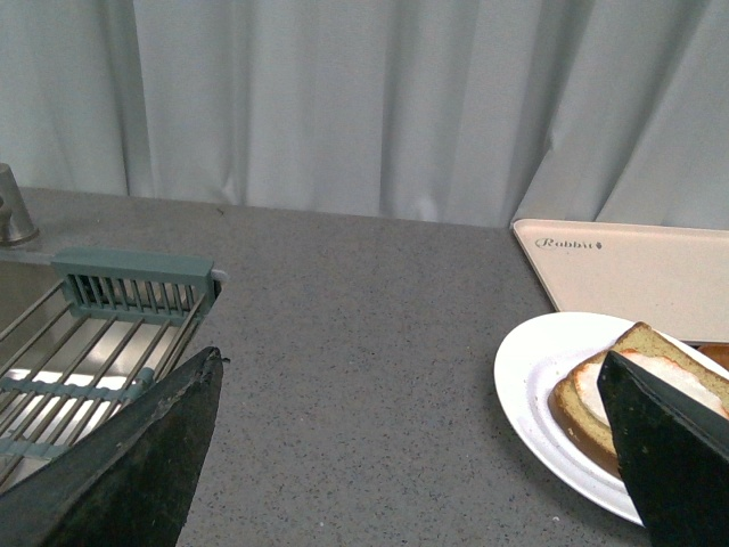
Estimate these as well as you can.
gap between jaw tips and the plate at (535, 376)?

About 353 millimeters.

